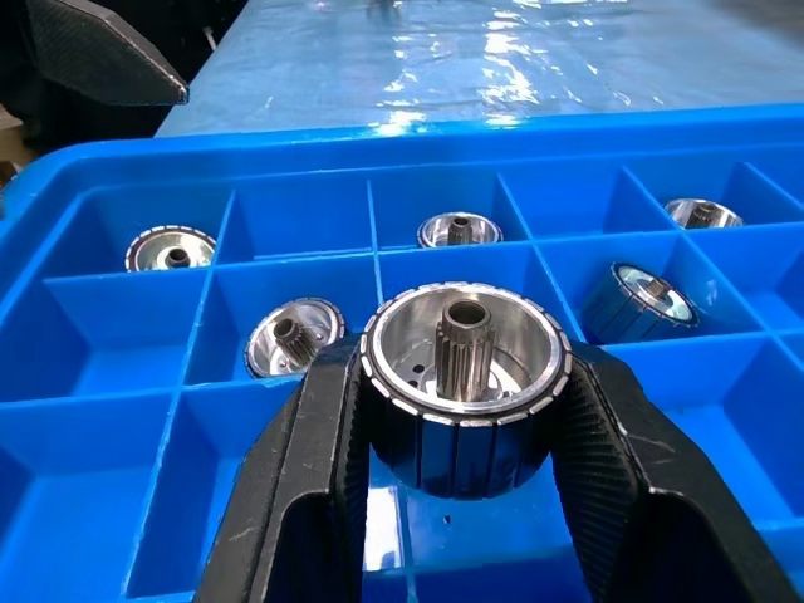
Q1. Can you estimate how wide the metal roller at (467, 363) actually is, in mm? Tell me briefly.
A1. The physical width of the metal roller at (467, 363) comes out to 29 millimetres.

